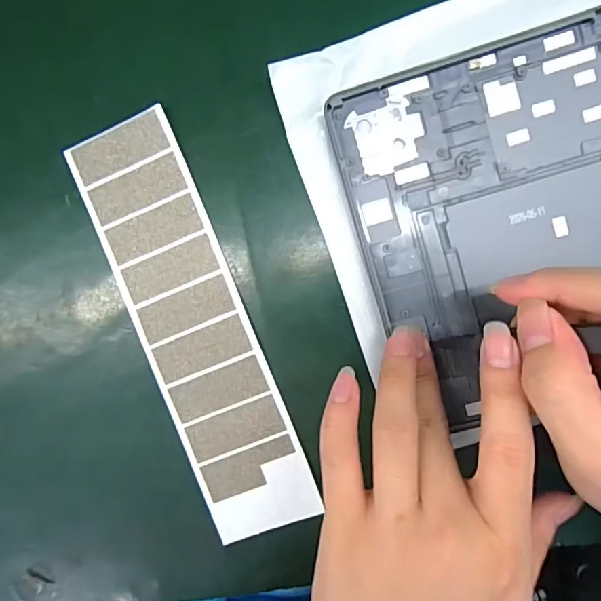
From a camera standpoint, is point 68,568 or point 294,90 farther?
point 68,568

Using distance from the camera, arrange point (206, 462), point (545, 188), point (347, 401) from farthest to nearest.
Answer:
point (206, 462), point (545, 188), point (347, 401)

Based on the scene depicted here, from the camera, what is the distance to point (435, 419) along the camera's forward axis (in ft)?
0.67

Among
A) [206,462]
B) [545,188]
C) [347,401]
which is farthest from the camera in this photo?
[206,462]

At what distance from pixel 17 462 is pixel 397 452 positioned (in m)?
0.21

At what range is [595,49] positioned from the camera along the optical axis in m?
0.22

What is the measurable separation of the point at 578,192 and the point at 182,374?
0.682ft

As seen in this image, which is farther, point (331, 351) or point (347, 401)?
point (331, 351)

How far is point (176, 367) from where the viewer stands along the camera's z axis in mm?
248

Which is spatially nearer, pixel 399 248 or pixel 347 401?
pixel 347 401

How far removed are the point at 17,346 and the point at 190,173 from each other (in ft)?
0.43

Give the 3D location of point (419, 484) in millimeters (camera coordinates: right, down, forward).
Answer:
(45, 70, 186)

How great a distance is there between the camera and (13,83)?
0.25m

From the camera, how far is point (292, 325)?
0.792 feet

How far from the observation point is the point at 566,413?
0.16 m

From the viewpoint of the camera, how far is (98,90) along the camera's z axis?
0.811 feet

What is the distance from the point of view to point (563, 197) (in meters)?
0.23

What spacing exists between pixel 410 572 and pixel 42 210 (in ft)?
0.78

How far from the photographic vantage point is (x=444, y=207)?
23.0 centimetres

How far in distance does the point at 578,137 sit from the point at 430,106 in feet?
0.23

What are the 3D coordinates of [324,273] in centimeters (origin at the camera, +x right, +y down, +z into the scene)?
(1.2, -1.3, 23.7)

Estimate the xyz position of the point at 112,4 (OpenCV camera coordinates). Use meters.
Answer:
(-0.094, -0.149, 0.245)

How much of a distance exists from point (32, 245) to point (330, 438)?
182 mm
